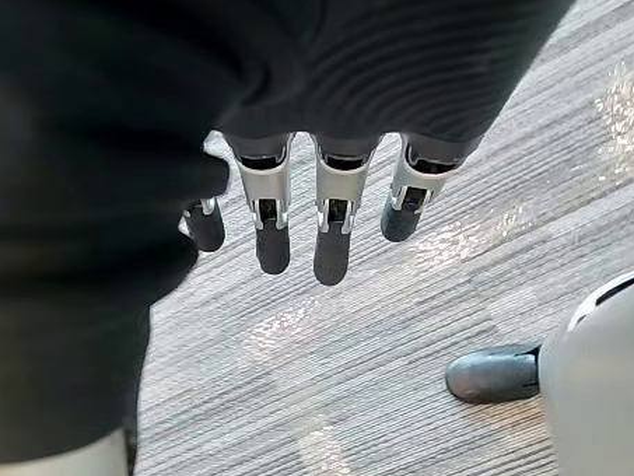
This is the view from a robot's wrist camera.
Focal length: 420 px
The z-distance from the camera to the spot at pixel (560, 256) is 0.511 m.
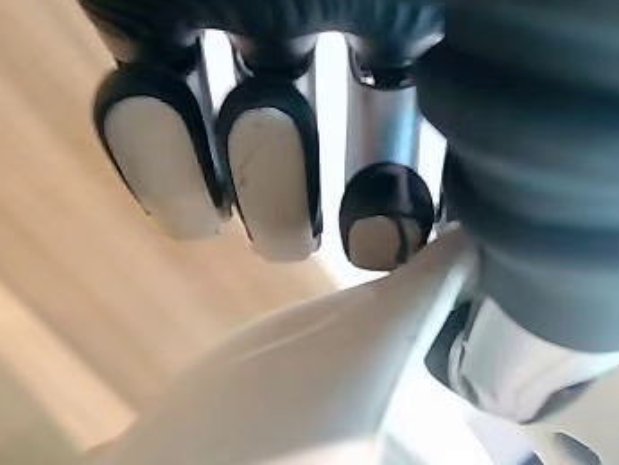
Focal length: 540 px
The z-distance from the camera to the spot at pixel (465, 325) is 0.081 m.
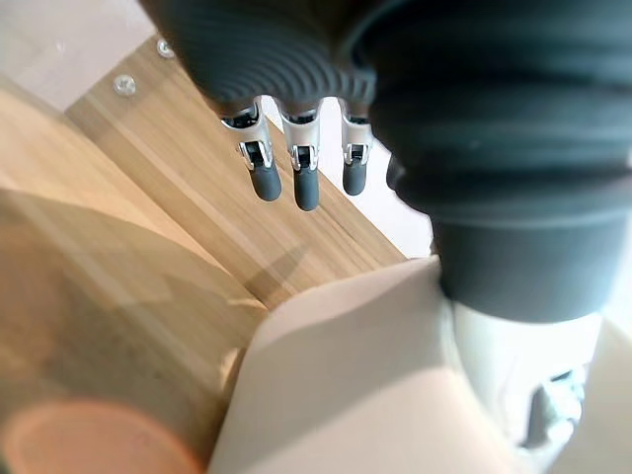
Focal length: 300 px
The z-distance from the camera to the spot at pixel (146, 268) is 0.090 m.
